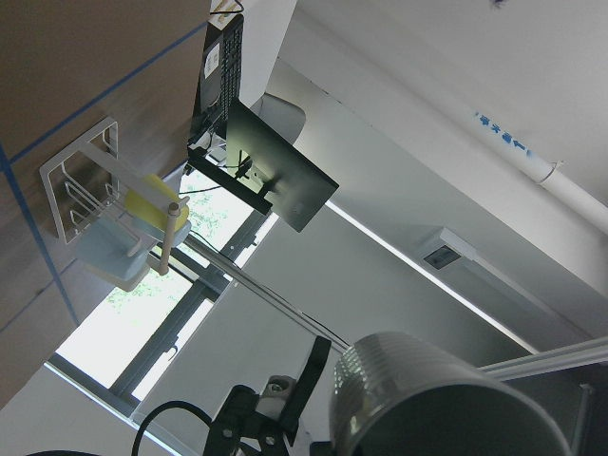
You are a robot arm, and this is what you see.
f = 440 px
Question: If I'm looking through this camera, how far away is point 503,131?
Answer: 239.2 cm

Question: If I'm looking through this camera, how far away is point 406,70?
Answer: 240.1 cm

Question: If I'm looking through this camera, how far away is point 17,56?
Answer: 43.4 cm

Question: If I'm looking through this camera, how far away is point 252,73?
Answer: 147.4 cm

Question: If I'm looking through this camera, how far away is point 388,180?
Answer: 257.7 cm

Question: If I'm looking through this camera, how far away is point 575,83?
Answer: 234.3 cm

